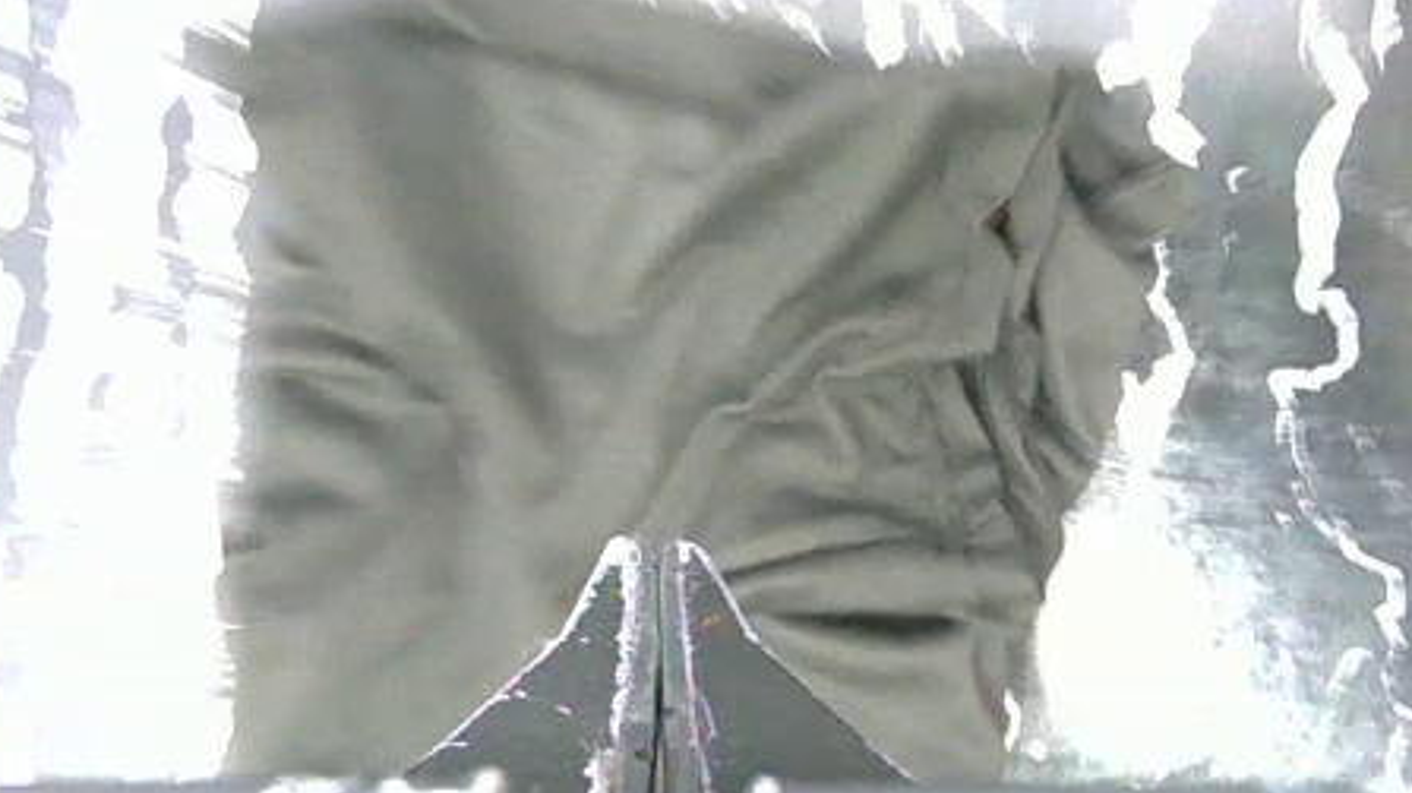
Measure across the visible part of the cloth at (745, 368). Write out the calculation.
Actual span ≈ 26.4 cm
Edge pixels: (242, 359), (1120, 376)
Span in pixels = √((1120 - 242)² + (376 - 359)²) = 878 px
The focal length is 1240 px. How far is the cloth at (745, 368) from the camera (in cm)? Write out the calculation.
Depth = focal length × actual span / span in pixels = 1240 × 26.4 / 878 = 37.3 cm
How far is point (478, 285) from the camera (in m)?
0.373
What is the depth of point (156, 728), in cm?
39.6
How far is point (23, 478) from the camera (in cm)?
41.5
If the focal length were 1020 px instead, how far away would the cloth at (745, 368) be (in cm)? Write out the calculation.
Depth = focal length × actual span / span in pixels = 1020 × 26.4 / 878 = 30.7 cm
